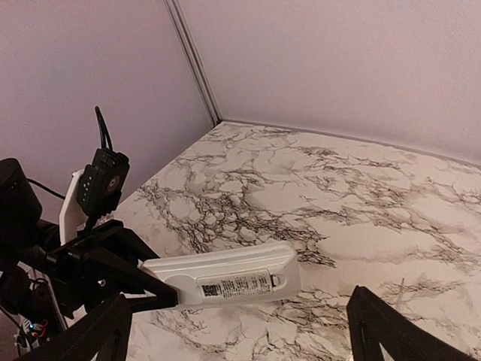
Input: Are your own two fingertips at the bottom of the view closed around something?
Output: No, they are apart and empty.
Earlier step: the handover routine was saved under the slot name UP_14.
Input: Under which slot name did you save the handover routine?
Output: The handover routine was saved under the slot name UP_14.
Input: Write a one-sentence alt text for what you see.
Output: A black robot arm holds a long white object with a printed label above a marble-patterned surface, with plain walls behind.
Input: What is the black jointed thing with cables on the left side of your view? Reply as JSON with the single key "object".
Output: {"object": "robot arm with a gripper"}
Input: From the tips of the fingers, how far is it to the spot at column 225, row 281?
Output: 9 centimeters.
